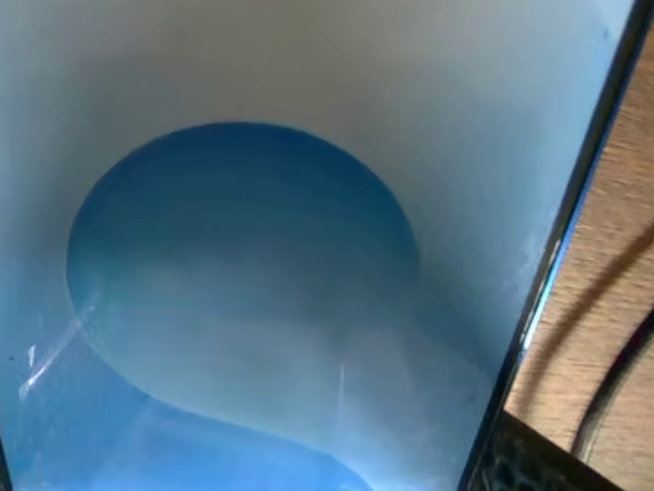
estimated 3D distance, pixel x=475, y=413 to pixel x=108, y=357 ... 5.3 centimetres.
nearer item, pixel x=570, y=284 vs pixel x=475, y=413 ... Pixel x=475, y=413.
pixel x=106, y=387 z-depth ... 7.7 centimetres.
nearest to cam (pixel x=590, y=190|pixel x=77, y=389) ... Pixel x=77, y=389.
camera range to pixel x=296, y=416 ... 8.3 centimetres.
